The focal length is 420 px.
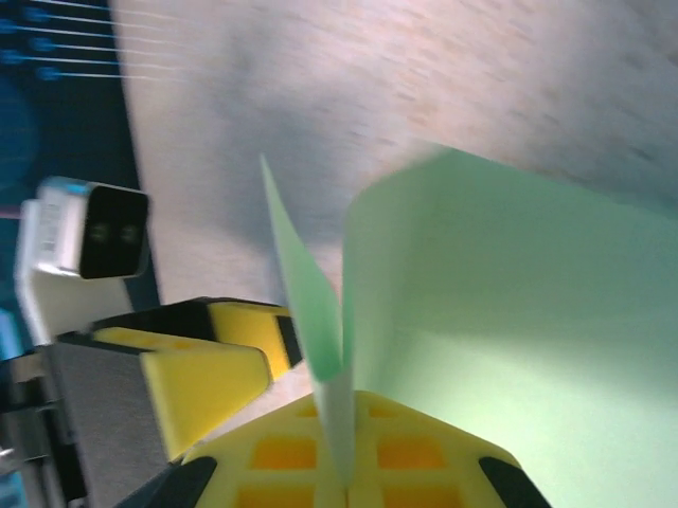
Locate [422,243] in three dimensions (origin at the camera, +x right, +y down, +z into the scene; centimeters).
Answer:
(2.9, -0.5, 15.0)

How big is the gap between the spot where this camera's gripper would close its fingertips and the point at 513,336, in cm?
6.1

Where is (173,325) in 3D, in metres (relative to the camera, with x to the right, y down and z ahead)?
(-0.089, 0.036, 0.220)

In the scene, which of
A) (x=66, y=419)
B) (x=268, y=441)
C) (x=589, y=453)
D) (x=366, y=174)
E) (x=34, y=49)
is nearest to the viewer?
(x=268, y=441)

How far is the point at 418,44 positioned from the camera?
0.14m

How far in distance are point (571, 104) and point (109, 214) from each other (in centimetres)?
18.4

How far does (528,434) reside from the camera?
0.13 m

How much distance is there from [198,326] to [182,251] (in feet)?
0.91

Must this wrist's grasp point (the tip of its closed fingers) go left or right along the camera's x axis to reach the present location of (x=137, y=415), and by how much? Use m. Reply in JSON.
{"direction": "left", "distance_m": 0.064}

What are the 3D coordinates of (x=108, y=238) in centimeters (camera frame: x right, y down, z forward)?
(-10.6, -0.9, 18.8)

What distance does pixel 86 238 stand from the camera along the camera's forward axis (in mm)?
177

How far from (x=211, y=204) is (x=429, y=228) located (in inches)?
10.07

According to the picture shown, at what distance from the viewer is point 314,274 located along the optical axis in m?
0.22

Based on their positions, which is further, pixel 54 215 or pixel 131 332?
pixel 54 215

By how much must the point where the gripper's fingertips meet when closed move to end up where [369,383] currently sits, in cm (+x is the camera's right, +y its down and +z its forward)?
(1.1, 1.9, 8.5)

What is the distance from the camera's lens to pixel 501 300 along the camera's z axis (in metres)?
0.13

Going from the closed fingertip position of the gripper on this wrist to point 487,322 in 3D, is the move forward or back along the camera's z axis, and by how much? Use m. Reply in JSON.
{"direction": "forward", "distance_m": 0.038}

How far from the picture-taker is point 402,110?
15.0 centimetres

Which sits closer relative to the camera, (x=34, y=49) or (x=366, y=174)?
(x=366, y=174)

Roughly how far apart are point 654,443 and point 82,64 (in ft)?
2.40

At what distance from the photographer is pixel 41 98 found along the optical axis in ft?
1.87

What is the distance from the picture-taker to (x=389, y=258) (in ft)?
0.55

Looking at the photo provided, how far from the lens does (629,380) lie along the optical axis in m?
0.10

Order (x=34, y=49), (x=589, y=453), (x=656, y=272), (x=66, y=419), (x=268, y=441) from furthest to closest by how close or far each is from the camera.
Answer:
(x=34, y=49) → (x=66, y=419) → (x=589, y=453) → (x=656, y=272) → (x=268, y=441)

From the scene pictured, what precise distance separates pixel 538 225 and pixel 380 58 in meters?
0.09

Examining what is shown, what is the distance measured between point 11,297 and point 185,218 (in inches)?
13.77

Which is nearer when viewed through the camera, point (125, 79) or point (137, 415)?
point (137, 415)
